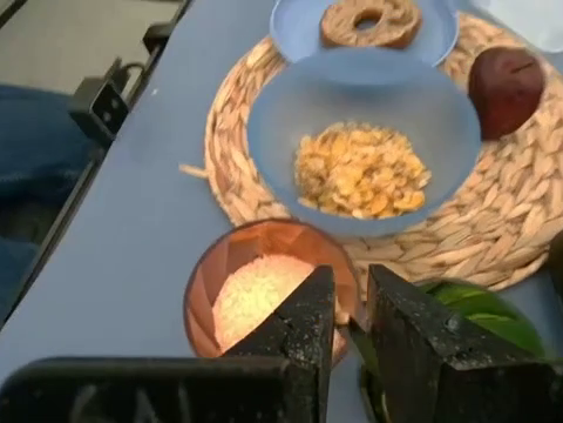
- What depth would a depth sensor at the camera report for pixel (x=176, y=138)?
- 38.7 centimetres.
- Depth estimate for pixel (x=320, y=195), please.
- 31.4 centimetres.
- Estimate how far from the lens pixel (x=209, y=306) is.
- 21.8 centimetres.
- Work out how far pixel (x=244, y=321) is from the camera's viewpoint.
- 21.8 centimetres.
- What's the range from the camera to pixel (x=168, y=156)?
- 37.5 centimetres.
